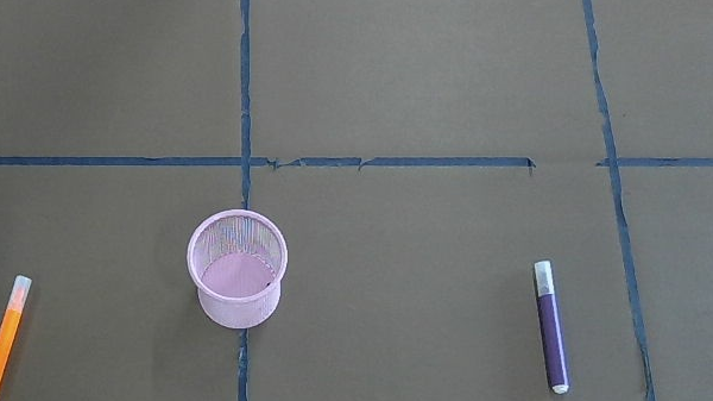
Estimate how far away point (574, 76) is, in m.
0.940
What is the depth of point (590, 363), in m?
0.822
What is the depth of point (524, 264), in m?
0.858
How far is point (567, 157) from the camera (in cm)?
90.2
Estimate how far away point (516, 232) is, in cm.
87.0
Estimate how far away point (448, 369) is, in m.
0.821
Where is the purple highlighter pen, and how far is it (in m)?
(553, 339), 0.824 m
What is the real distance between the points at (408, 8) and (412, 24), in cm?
2.3
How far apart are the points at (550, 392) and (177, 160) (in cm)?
45.1
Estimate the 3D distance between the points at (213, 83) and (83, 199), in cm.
19.5
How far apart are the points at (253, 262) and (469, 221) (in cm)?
23.3
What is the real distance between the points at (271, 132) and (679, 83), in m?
0.464
